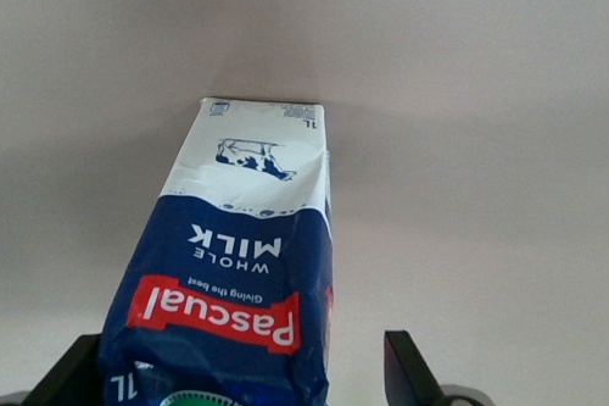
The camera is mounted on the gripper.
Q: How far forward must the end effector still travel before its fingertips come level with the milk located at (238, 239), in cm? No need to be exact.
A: Around 2 cm.
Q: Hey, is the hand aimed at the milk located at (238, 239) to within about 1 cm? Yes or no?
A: No.
